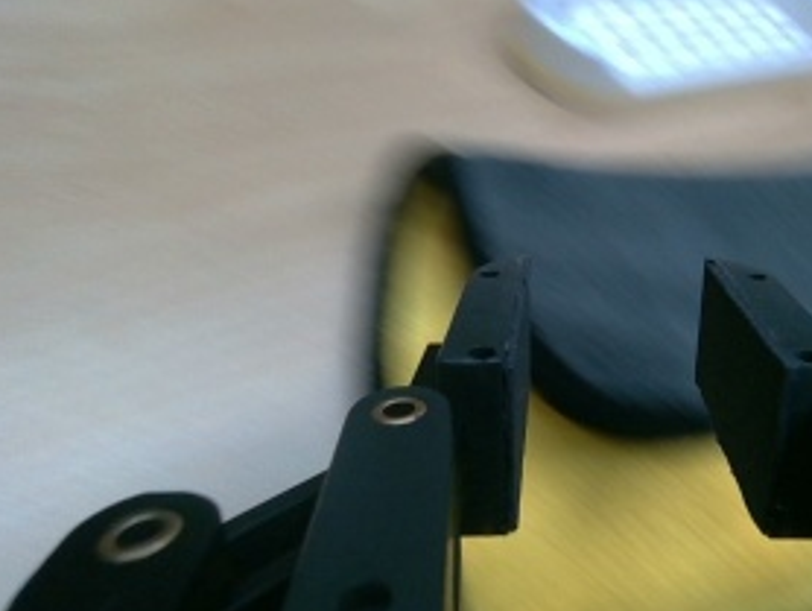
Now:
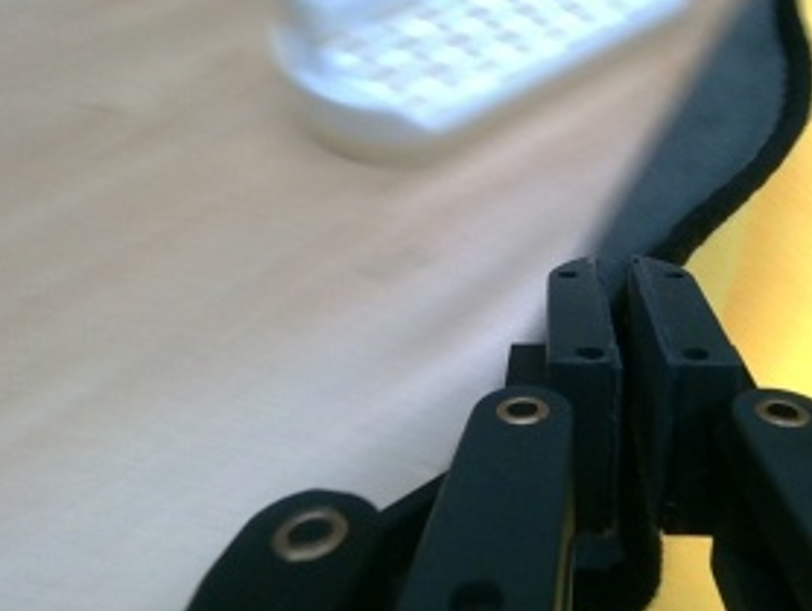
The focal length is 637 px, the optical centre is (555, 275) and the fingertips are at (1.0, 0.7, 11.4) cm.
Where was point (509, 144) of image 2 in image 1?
[678, 127]
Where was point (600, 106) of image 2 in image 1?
[749, 124]
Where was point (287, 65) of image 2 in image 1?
out of view
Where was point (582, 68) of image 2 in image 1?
[744, 89]
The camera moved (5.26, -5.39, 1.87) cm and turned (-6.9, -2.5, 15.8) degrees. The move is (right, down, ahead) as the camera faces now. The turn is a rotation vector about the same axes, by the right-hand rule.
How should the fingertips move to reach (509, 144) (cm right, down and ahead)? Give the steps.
Match in image 1: (678, 127)
Lens distortion: small
Corrected for the turn = (678, 127) rotated by (6.9, 2.5, -15.8) degrees = (654, 9)
Disparity in x = 654 - 509 = 145 px
Pixels from centre = 654 - 555 = 99 px
Depth = (focal length * move right - pixels from centre * move ahead) / disparity = (637 * 5.26 - 99 * 1.87) / 145 = (3350.62 - 185.13) / 145 = 3165.49 / 145 = 21.8 cm
Right of the camera = (x - centre x) * depth / focal length = (509 - 555) * 21.8 / 637 = -1.6 cm
Down from the camera = (y - centre y) * depth / focal length = (144 - 275) * 21.8 / 637 = -4.5 cm
Offset = (right, down, depth) - fingertips = (-1.6, -4.5, 21.8) - (1.0, 0.7, 11.4) = (-2.6, -5.2, 10.4) cm
Is that point where the fingertips would close? no
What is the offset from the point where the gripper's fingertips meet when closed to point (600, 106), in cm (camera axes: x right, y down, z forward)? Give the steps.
Match in image 1: (749, 124)
Lens distortion: small
Corrected for the turn = (749, 124) rotated by (6.9, 2.5, -15.8) degrees = (726, -16)
Disparity in x = 726 - 600 = 126 px
Pixels from centre = 726 - 555 = 171 px
Depth = (focal length * move right - pixels from centre * move ahead) / disparity = (637 * 5.26 - 171 * 1.87) / 126 = (3350.62 - 319.77) / 126 = 3030.85 / 126 = 24.1 cm
Right of the camera = (x - centre x) * depth / focal length = (600 - 555) * 24.1 / 637 = 1.7 cm
Down from the camera = (y - centre y) * depth / focal length = (106 - 275) * 24.1 / 637 = -6.4 cm
Offset = (right, down, depth) - fingertips = (1.7, -6.4, 24.1) - (1.0, 0.7, 11.4) = (0.7, -7.1, 12.7) cm
Is that point where the fingertips would close? no
